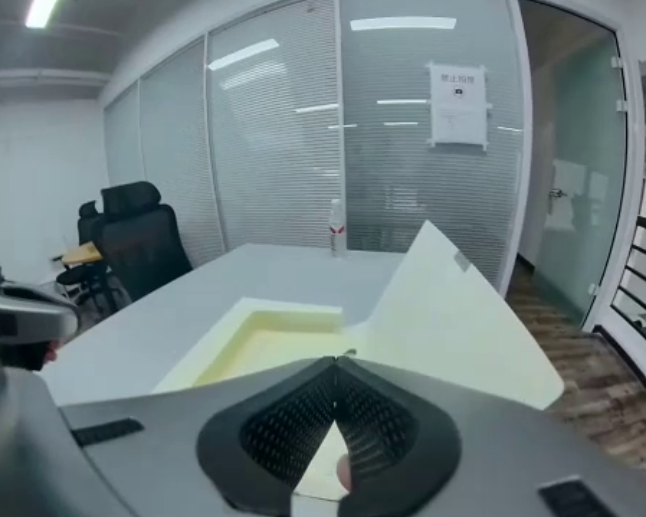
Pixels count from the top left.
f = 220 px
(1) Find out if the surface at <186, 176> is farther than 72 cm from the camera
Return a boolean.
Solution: True
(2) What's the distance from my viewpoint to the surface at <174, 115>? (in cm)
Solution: 149.0 cm.
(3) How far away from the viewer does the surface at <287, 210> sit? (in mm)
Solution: About 1470 mm from the camera.
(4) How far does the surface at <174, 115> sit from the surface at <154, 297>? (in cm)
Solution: They're about 178.7 cm apart.
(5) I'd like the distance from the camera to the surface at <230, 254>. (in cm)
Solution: Close to 94.4 cm.
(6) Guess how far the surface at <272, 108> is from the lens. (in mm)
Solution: The camera is 1241 mm from the surface at <272, 108>.
